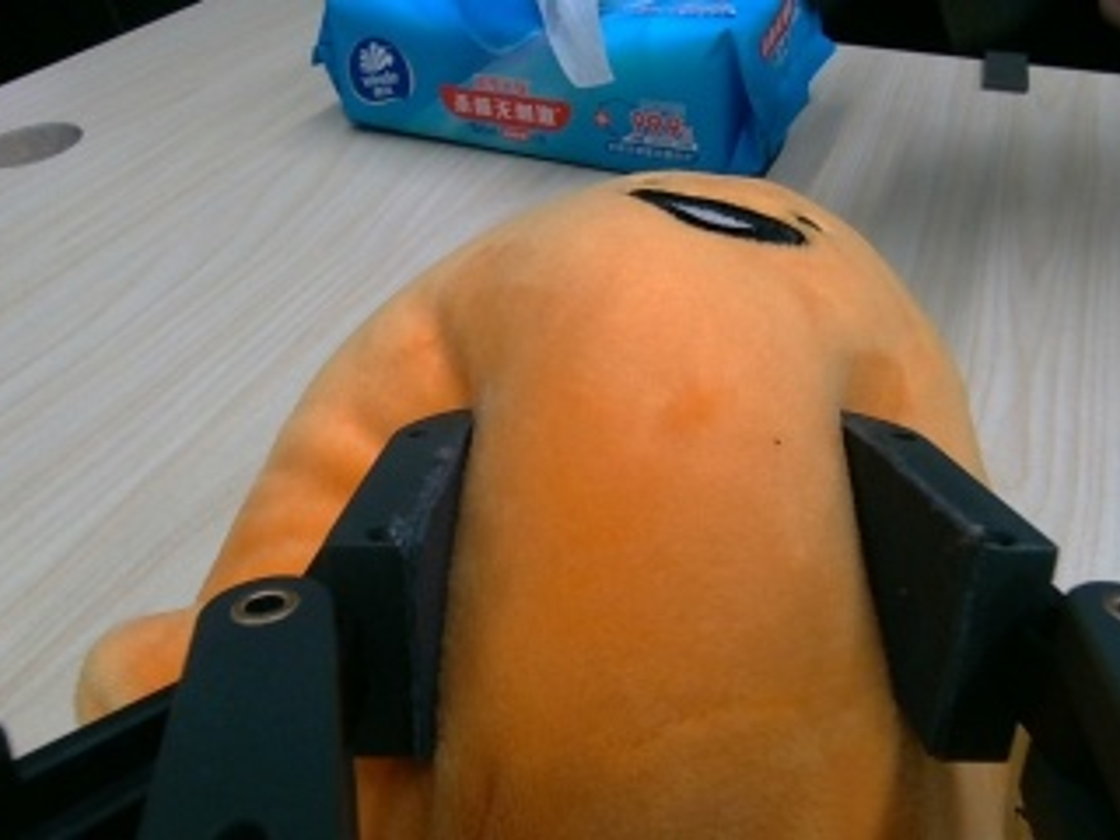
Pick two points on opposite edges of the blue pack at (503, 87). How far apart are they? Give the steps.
True span ≈ 20.7 cm
Endpoints: (337, 87), (806, 87)
Span in the image = 806 − 337 = 469 px
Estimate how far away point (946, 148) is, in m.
0.328
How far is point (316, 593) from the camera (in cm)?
6.8
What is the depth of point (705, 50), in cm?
27.2
